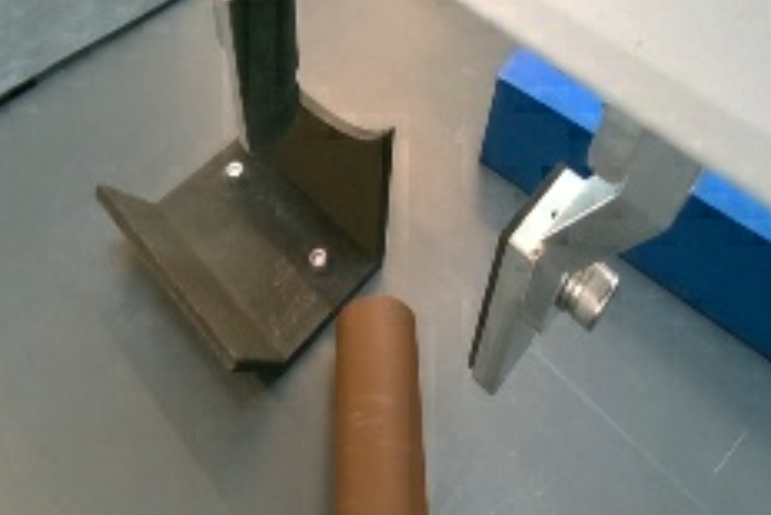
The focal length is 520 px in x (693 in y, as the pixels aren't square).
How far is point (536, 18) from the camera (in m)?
0.068
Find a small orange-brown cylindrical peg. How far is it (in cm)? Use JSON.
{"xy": [380, 483], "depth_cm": 20.5}
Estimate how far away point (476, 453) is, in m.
0.253
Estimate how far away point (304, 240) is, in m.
0.302
